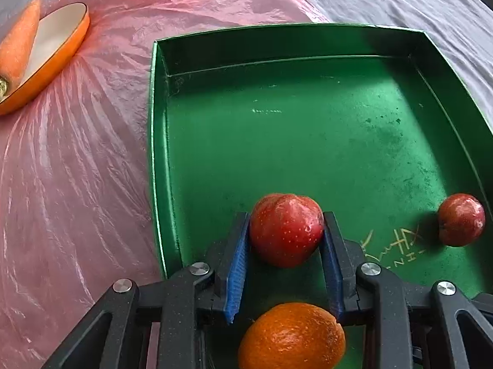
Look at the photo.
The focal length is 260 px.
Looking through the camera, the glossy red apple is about 9.9 centimetres away.
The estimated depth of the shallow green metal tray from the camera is 16.3 centimetres.
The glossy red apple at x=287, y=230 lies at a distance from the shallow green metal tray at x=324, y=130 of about 8.2 centimetres.
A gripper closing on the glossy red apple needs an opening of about 3.2 centimetres.
